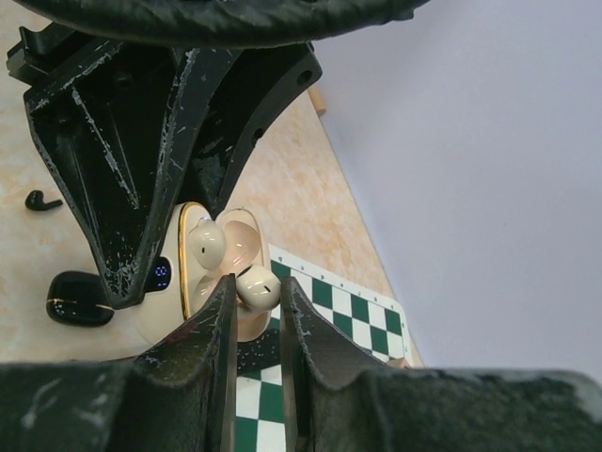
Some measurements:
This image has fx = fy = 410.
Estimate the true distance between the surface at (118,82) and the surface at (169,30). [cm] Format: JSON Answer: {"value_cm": 7.7}
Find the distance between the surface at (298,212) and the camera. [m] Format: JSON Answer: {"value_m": 0.588}
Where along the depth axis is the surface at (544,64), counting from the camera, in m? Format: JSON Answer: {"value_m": 0.542}
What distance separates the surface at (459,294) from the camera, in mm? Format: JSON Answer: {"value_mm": 625}
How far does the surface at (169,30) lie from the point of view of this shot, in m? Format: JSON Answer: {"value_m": 0.078}
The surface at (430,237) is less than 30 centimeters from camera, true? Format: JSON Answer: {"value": false}
